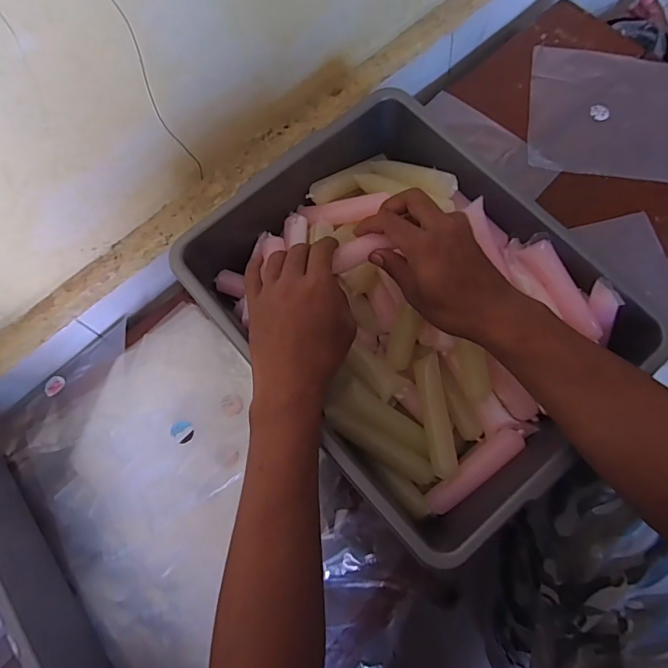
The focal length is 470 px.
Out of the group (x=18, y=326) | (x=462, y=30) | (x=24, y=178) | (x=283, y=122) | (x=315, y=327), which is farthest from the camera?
(x=462, y=30)

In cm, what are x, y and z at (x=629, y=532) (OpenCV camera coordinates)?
(25.1, 16.9, 39.7)

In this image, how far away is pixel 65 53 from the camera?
1.205ft

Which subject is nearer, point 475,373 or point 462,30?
point 475,373

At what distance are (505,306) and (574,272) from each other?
121 millimetres

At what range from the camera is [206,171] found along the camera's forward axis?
56.1cm

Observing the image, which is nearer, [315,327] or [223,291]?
[315,327]

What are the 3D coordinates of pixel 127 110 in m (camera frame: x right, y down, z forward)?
(-0.194, -0.210, 0.440)

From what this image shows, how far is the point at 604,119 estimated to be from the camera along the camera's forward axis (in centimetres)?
62.5

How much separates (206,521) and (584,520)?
365mm

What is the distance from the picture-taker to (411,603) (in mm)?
716

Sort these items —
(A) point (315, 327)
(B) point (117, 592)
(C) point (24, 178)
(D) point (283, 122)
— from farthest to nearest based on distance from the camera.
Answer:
1. (D) point (283, 122)
2. (B) point (117, 592)
3. (C) point (24, 178)
4. (A) point (315, 327)

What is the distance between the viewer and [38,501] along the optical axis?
0.50m

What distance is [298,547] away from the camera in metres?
0.35

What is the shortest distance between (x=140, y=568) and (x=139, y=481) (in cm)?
8.4

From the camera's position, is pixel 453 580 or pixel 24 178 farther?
pixel 453 580

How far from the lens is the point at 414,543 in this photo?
0.37 metres

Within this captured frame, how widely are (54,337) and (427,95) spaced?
577 millimetres

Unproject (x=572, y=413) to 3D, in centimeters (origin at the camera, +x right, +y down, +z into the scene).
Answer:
(18.3, 6.1, 36.0)

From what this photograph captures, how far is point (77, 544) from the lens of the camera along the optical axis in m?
0.48

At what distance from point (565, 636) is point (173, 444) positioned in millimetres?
434

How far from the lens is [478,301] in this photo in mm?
377

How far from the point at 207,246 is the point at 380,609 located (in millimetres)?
410
